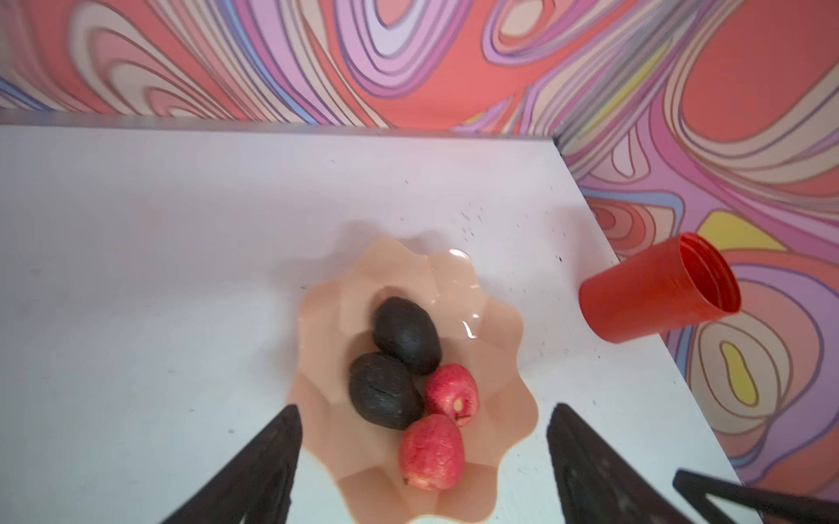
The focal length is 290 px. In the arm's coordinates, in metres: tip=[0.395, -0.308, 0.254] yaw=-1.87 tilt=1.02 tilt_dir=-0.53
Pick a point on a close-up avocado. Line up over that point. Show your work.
Close-up avocado: pixel (406, 337)
Where the gripper would land: (338, 433)
Offset right in the picture ≈ 0.054 m
Offset up in the picture ≈ 0.078 m
Picture right, in the arm's axes = (cos(yaw), sin(yaw)) = (cos(-1.87), sin(-1.87)) = (-0.295, -0.956)
Picture up, in the arm's axes = (-sin(yaw), cos(yaw)) = (0.956, -0.295)
Move = offset right × picture right + offset up × picture up = 0.054 × (-0.295, -0.956) + 0.078 × (0.956, -0.295) = (0.059, -0.075) m
Target = tip + move = (0.395, -0.308) + (0.059, -0.075) = (0.454, -0.383) m
Length of the move = √(0.059² + (-0.075)²) = 0.095 m
Lined up to begin with (within 0.02 m)? 0.095 ≥ 0.02, so no
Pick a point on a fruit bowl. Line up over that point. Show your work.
Fruit bowl: pixel (479, 324)
Where the gripper would land: (338, 433)
Offset right in the picture ≈ 0.155 m
Offset up in the picture ≈ 0.108 m
Picture right, in the arm's axes = (cos(yaw), sin(yaw)) = (cos(-1.87), sin(-1.87)) = (-0.295, -0.956)
Picture up, in the arm's axes = (-sin(yaw), cos(yaw)) = (0.956, -0.295)
Move = offset right × picture right + offset up × picture up = 0.155 × (-0.295, -0.956) + 0.108 × (0.956, -0.295) = (0.058, -0.180) m
Target = tip + move = (0.395, -0.308) + (0.058, -0.180) = (0.453, -0.488) m
Length of the move = √(0.058² + (-0.180)²) = 0.189 m
Lined up to begin with (within 0.02 m)? 0.189 ≥ 0.02, so no
